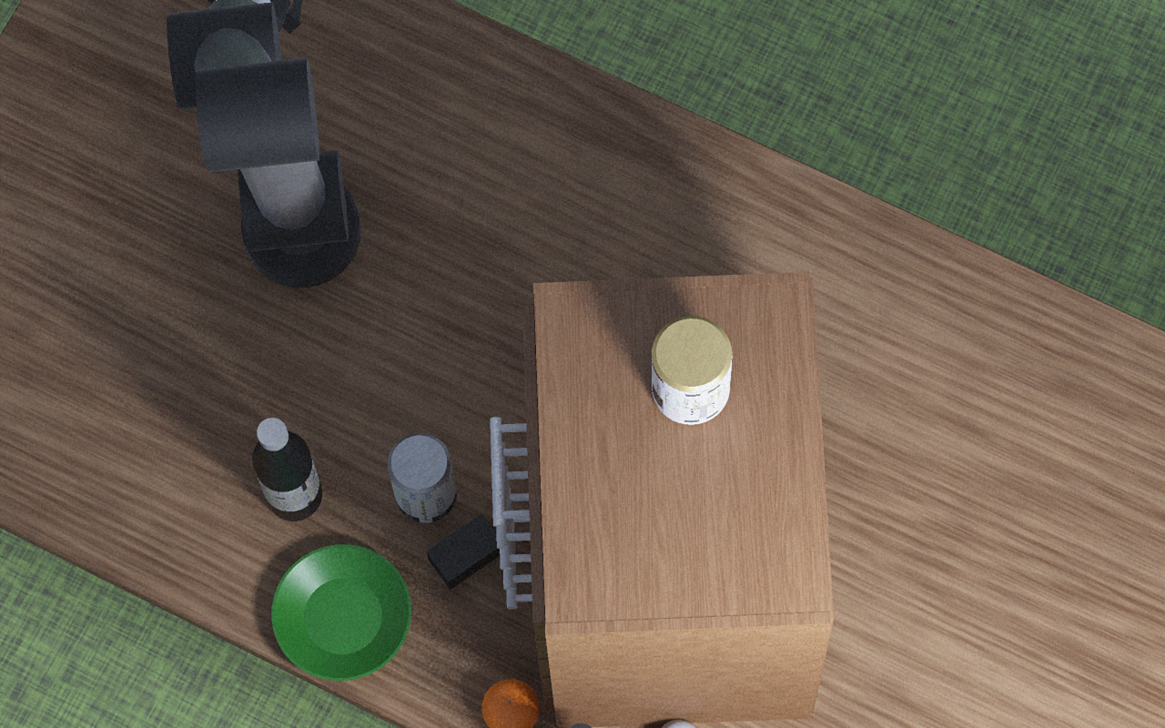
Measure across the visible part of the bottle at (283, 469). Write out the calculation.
Real span ≈ 5.9 cm
Opposite edges: (258, 478), (312, 460)
Span in pixels = √((312 - 258)² + (478 - 460)²) = 57 px
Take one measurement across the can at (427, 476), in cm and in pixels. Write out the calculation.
Real span ≈ 6.4 cm
Opposite edges: (391, 484), (452, 471)
Span in pixels = √((452 - 391)² + (484 - 471)²) = 62 px
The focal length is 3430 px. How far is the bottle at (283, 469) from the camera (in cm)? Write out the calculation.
Distance = focal length · real span / span in pixels = 3430 · 5.9 / 57 = 355.0 cm
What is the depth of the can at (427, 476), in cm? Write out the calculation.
Distance = focal length · real span / span in pixels = 3430 · 6.4 / 62 = 354.1 cm
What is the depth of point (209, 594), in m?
3.638
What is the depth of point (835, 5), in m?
4.559
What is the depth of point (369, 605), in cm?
362.7
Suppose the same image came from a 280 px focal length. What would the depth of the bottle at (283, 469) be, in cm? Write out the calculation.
Distance = focal length · real span / span in pixels = 280 · 5.9 / 57 = 29.0 cm
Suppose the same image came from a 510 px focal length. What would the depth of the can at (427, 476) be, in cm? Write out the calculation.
Distance = focal length · real span / span in pixels = 510 · 6.4 / 62 = 52.6 cm
